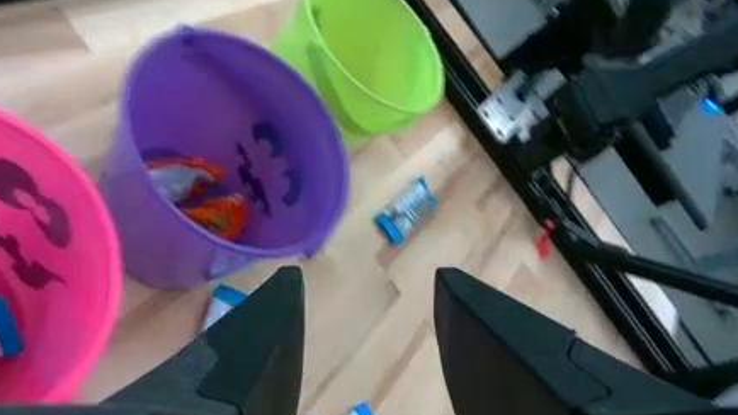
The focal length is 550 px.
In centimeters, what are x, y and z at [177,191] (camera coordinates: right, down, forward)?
(-13.2, -1.1, 37.0)

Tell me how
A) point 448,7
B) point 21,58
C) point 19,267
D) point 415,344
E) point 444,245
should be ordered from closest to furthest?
point 19,267 → point 21,58 → point 415,344 → point 444,245 → point 448,7

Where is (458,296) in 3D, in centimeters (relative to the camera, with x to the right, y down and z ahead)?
(1.4, 1.5, 9.2)

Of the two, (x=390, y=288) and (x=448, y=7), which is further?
(x=448, y=7)

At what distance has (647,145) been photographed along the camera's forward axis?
950mm

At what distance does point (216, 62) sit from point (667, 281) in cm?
59.0

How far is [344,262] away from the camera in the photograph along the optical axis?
47.7cm

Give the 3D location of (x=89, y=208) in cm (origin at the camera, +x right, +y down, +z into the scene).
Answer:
(-12.6, 0.0, 23.8)

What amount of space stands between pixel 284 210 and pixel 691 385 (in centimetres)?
62.6

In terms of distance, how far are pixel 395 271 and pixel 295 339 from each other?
1.411ft

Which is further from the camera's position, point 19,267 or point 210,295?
point 210,295

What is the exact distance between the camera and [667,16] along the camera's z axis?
1.021 feet

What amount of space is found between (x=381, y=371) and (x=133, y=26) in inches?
13.67

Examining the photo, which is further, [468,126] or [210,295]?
[468,126]

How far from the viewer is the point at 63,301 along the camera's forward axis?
0.262 meters

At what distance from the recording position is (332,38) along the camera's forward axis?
52.1cm

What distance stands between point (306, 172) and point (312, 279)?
10.9 centimetres

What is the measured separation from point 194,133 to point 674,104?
0.945m

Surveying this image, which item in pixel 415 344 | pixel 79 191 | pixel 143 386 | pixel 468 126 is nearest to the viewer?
pixel 143 386

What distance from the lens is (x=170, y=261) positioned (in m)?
0.307

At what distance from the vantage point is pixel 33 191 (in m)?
0.249

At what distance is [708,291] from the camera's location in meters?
0.663

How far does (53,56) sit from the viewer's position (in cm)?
37.2
